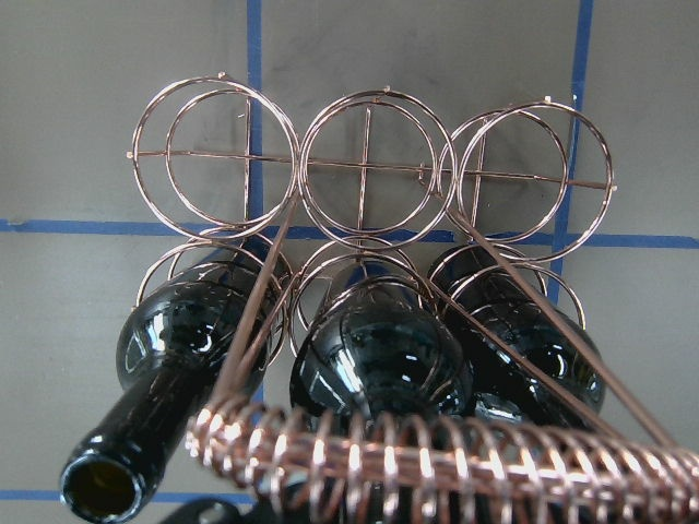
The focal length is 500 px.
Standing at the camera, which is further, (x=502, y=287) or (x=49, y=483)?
(x=49, y=483)

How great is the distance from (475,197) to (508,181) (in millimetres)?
28

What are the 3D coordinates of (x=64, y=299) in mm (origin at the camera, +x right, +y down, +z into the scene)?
(-231, 33, 400)

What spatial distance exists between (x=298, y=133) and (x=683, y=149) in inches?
11.57

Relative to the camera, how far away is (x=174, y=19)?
35.6cm

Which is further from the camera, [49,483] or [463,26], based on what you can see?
[49,483]

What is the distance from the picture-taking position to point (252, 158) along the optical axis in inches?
14.83

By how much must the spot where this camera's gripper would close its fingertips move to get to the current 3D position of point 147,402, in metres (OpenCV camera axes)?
(-0.084, -0.010, 0.017)

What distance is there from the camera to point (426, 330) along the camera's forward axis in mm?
188

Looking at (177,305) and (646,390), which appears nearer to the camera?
(177,305)

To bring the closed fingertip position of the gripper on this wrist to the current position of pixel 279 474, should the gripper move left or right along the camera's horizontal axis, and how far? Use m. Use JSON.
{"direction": "left", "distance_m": 0.024}

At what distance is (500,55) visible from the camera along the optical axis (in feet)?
1.202

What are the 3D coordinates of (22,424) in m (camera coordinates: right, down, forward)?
(-0.282, 0.140, 0.424)

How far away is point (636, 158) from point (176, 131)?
13.72 inches

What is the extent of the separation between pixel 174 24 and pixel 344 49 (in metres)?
0.122

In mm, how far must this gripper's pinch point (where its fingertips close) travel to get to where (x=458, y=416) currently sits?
32

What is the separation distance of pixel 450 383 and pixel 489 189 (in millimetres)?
242

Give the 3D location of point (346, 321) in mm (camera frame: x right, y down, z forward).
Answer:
(-4, 24, 196)

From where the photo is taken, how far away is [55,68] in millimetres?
361

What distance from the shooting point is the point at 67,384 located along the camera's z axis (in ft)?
1.367

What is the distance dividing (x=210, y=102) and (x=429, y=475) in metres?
0.342

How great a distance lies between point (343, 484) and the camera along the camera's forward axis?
0.277 ft

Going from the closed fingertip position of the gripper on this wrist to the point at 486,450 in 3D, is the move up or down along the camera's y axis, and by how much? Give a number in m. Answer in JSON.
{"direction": "up", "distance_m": 0.026}

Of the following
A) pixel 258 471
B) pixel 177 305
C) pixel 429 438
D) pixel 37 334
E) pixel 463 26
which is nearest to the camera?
pixel 258 471

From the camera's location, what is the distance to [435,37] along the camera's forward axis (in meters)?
0.363

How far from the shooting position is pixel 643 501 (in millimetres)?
91

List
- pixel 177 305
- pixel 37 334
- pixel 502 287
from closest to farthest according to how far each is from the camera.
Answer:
pixel 177 305
pixel 502 287
pixel 37 334
